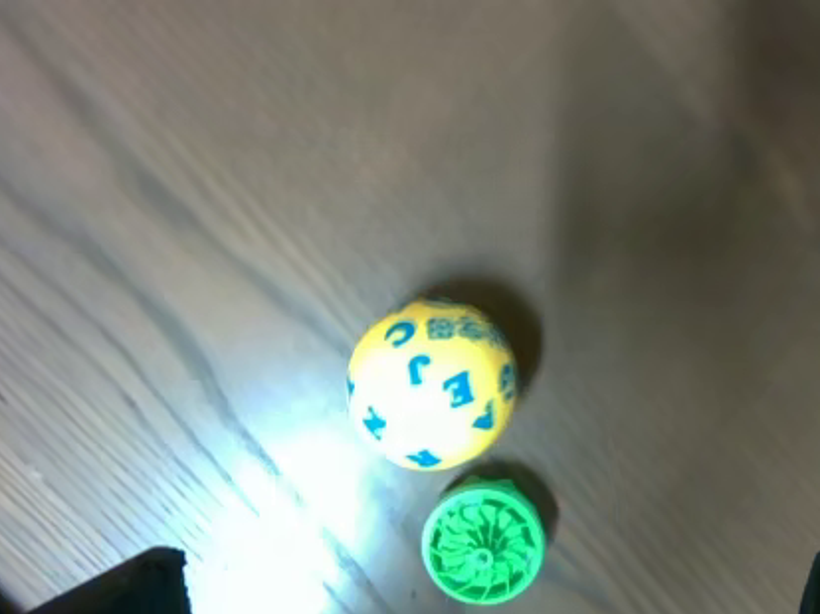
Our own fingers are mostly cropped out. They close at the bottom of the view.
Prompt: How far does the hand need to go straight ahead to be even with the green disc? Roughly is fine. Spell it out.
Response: one hundred thirty-six millimetres

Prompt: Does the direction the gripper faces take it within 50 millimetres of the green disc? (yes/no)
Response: no

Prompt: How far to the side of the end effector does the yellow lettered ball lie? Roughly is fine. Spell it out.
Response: left by nineteen millimetres

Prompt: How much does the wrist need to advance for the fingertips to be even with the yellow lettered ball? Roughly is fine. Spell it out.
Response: one hundred thirty-two millimetres

